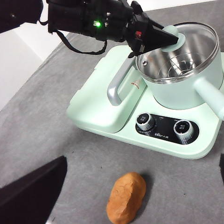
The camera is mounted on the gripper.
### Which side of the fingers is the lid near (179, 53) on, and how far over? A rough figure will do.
7 cm to the right, approximately.

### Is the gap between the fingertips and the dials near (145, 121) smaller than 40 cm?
yes

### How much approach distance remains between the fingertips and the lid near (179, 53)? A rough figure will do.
The lid near (179, 53) is 31 cm ahead.

